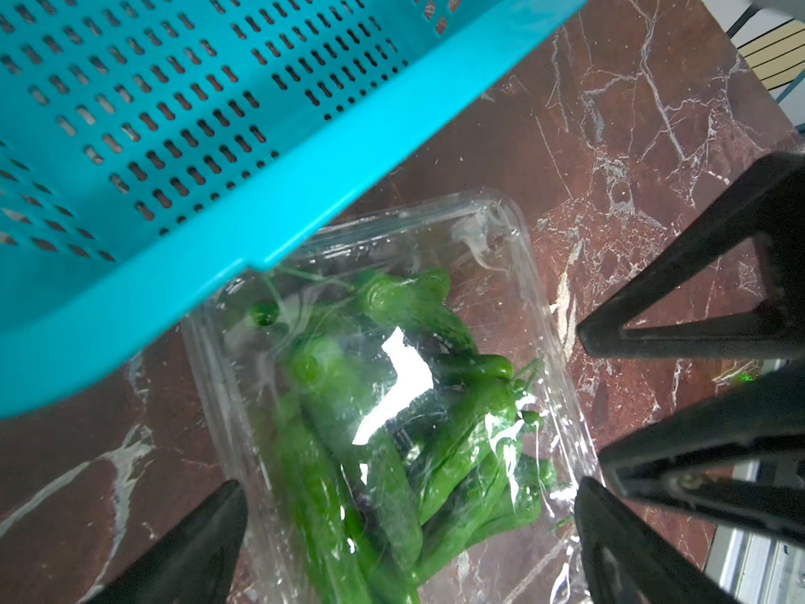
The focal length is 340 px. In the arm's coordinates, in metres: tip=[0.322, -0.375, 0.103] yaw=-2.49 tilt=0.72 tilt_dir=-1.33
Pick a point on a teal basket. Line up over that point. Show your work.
Teal basket: pixel (149, 139)
Spot straight below the gripper: (354, 435)
Error right in the image ≈ -0.101 m
Error up in the image ≈ 0.130 m
Image right, in the arm's axes = (cos(yaw), sin(yaw)) = (cos(-2.49), sin(-2.49)) = (-0.795, -0.606)
Image up, in the arm's axes = (-sin(yaw), cos(yaw)) = (0.606, -0.795)
Move = error right × image right + error up × image up = -0.101 × (-0.795, -0.606) + 0.130 × (0.606, -0.795) = (0.159, -0.042) m
Goal = tip + move = (0.322, -0.375) + (0.159, -0.042) = (0.481, -0.417) m
Distance to move = √(0.159² + (-0.042)²) = 0.164 m
Already lined up (within 0.02 m)? 0.164 ≥ 0.02, so no
